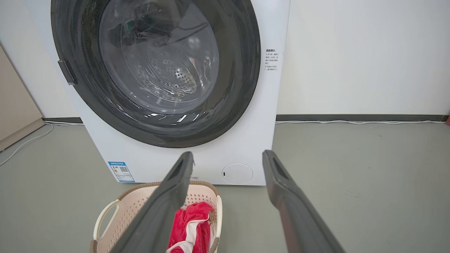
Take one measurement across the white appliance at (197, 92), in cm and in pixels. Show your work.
True size ≈ 58.7 cm
Edge pixels: (68, 92), (278, 92)
Size in pixels = 278 - 68 = 210 px
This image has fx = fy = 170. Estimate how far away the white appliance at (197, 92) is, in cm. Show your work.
Depth = focal length * true size / size in pixels = 170 * 58.7 / 210 = 47.5 cm
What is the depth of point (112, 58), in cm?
45.1
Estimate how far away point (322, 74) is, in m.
0.852
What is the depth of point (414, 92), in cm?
85.8
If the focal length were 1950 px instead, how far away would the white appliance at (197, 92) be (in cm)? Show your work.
Depth = focal length * true size / size in pixels = 1950 * 58.7 / 210 = 545.1 cm
